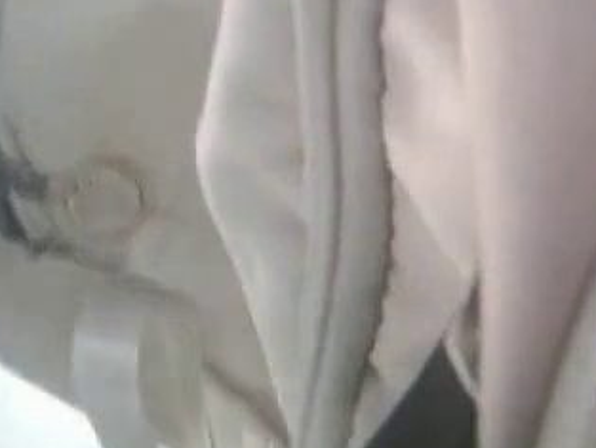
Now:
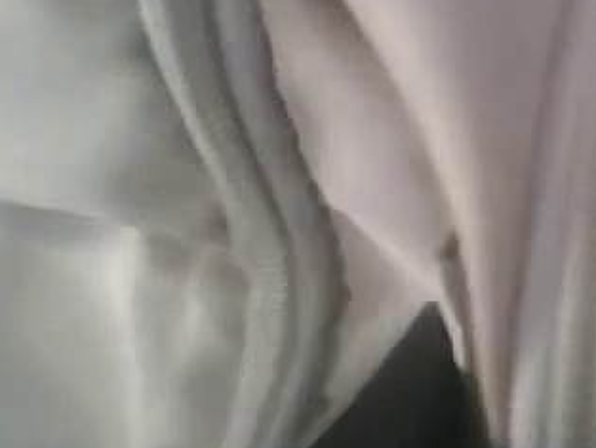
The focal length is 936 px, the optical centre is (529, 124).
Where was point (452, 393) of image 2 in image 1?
on the gripper
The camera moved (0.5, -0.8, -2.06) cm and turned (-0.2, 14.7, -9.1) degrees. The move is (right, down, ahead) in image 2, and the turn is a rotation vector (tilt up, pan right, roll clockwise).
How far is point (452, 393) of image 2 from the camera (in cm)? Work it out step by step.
Same point in image 1: it moves with the camera, so can't triangulate
Estimated depth: about 10.1 cm
